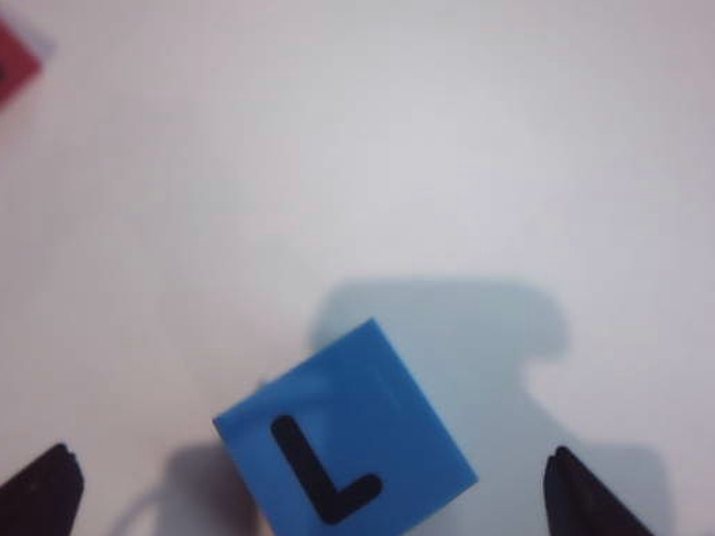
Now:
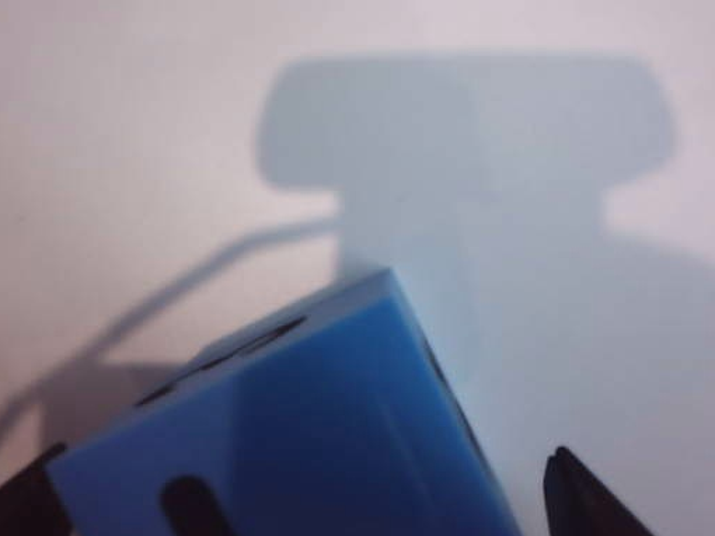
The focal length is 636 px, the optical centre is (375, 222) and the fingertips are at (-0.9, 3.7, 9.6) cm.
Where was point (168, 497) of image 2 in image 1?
[276, 429]
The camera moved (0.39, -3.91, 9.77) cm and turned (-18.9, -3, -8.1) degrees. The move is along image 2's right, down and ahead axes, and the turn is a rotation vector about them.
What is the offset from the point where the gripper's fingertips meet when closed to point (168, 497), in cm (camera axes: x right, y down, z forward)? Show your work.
In image 1: (276, 429)
Lens distortion: small
Without the rotation = (276, 429) rotated by (18.9, 3, 8.1) degrees = (302, 200)
Disparity in y = 200 - 497 = -297 px
Pixels from centre = 200 - 222 = -22 px
Depth = (focal length * move down - pixels from centre * move ahead) / disparity = (636 * (-3.91) - (-22) * 9.77) / (-297) = (-2486.76 - (-214.94)) / (-297) = -2271.82 / (-297) = 7.6 cm
Right of the camera = (x - centre x) * depth / focal length = (168 - 375) * 7.6 / 636 = -2.5 cm
Down from the camera = (y - centre y) * depth / focal length = (497 - 222) * 7.6 / 636 = 3.3 cm
From the fingertips = (right, down, depth) - fingertips = (-2.5, 3.3, 7.6) - (-0.9, 3.7, 9.6) = (-1.6, -0.4, -2.0) cm
If I closed now, would that point be between the fingertips? maybe
